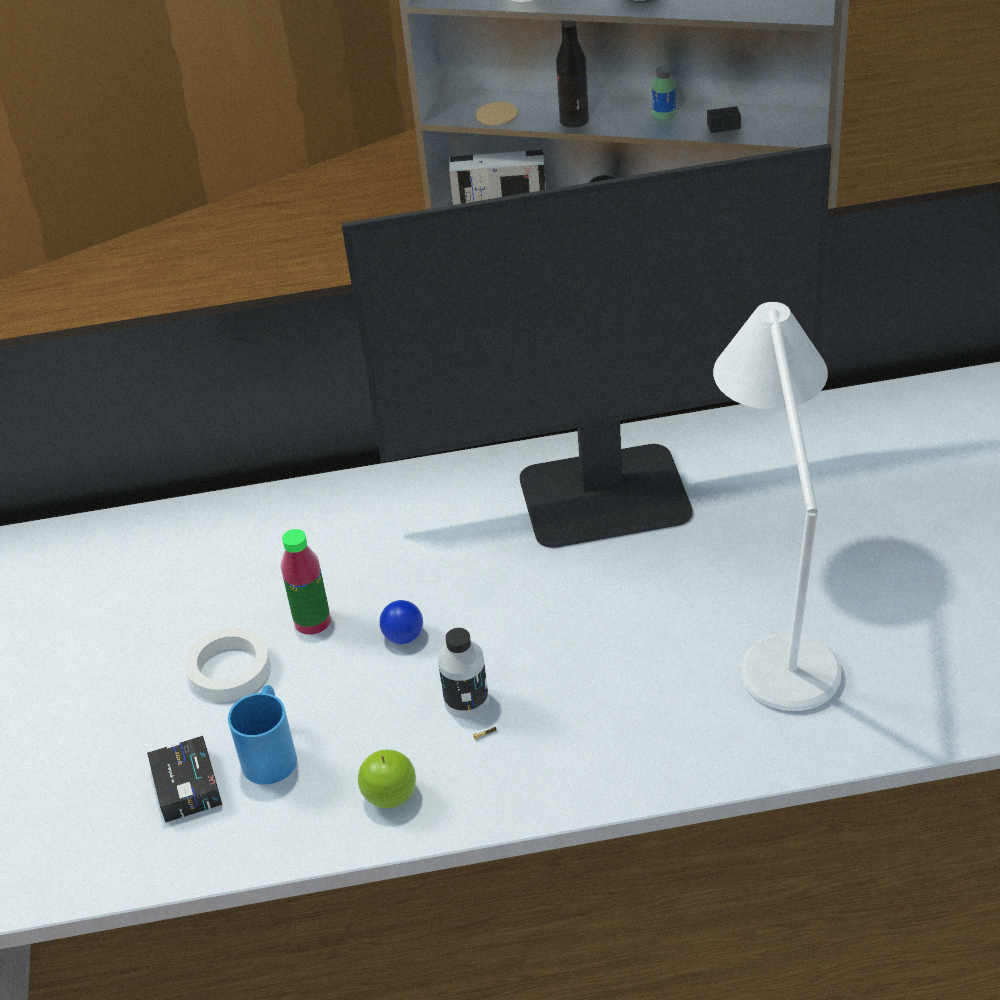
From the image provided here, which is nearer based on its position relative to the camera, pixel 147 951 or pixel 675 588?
pixel 675 588

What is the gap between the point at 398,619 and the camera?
216.5 cm

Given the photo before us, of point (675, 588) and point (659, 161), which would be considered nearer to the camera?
point (675, 588)

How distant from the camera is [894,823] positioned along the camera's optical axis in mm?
2795

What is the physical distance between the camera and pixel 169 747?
2.066 meters

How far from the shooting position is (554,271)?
211.0 centimetres

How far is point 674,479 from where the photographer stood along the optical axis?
2382 mm

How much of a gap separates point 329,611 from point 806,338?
717mm

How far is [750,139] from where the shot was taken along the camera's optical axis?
133.30 inches

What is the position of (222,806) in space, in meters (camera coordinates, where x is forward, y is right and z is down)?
(2.030, -0.331, 0.366)

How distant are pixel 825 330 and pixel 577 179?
136.3 centimetres

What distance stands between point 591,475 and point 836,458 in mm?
352

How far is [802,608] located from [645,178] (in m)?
0.547

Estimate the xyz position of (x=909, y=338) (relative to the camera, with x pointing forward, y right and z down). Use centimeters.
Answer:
(250.3, 60.3, -23.8)

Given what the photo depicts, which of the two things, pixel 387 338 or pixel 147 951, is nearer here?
pixel 387 338

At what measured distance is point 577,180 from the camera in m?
3.718

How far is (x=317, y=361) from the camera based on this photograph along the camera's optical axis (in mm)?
2360
